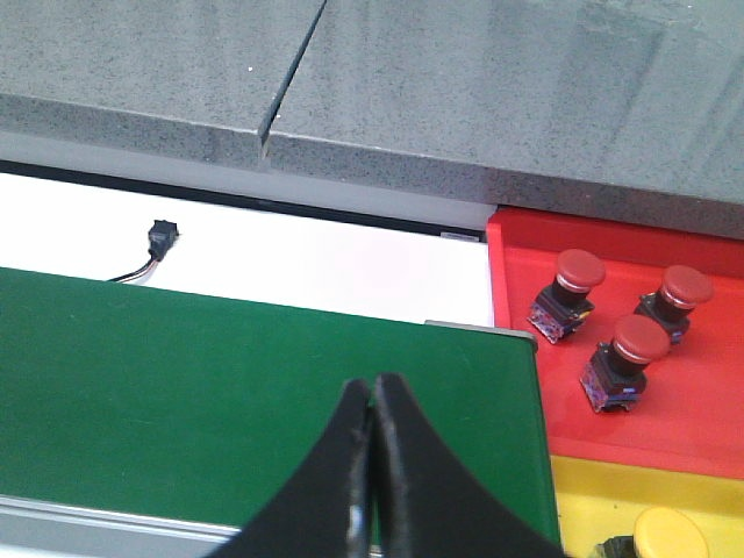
1. Which way does the yellow plastic tray seen at (581, 488) travel if it's shoved inward, toward the photo's middle, left or right?
left
2. Suppose you stand behind the camera facing the same way. Which shoulder, left or right, is the red plastic tray seen at (709, 430) closer to?
right
3. The yellow plastic tray seen at (581, 488) would end up on which side, right or left, if the picture were turned through 180°?
left
4. If the goal is to get the red plastic tray seen at (709, 430) farther from the photo's vertical midline, should I tap its left or right side?
left
